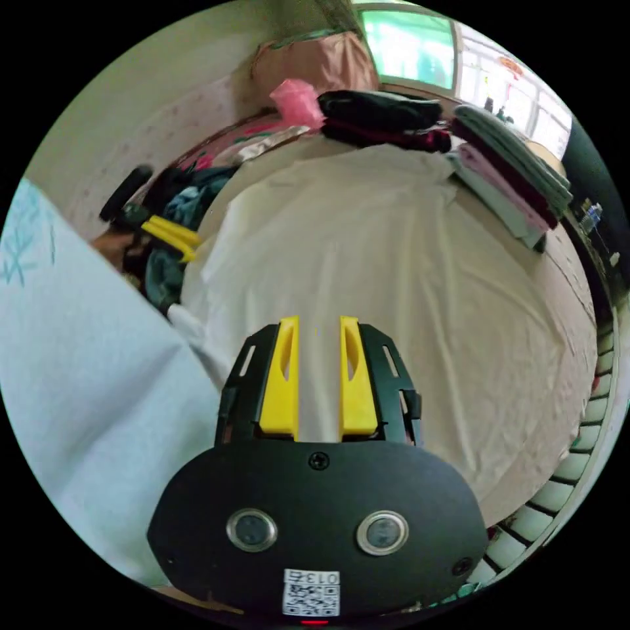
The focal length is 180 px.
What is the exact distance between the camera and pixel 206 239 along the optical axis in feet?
1.247

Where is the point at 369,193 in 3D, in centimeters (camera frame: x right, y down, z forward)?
(11.9, -28.5, 35.0)

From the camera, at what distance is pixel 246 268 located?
33.4cm

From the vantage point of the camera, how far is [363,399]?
2.69 inches

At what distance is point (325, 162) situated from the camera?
40.5 centimetres

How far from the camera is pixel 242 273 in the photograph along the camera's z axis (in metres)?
0.332

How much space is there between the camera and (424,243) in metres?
0.299

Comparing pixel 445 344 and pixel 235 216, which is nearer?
pixel 445 344

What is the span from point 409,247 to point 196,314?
426 mm

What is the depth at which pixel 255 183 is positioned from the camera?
42.2cm

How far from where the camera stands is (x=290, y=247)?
334 mm

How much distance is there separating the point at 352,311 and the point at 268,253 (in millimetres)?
194

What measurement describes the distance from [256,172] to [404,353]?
0.622 m

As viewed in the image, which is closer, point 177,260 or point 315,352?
point 315,352

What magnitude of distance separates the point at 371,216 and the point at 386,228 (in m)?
0.042

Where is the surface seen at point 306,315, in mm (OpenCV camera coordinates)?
(-17, -6, 291)

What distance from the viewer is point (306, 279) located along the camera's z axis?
0.310 metres

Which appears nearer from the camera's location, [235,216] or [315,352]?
[315,352]

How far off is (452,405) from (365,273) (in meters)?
0.259

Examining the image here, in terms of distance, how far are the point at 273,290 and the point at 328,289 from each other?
0.309 feet

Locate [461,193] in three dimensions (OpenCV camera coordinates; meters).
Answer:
(0.390, -0.339, 0.331)
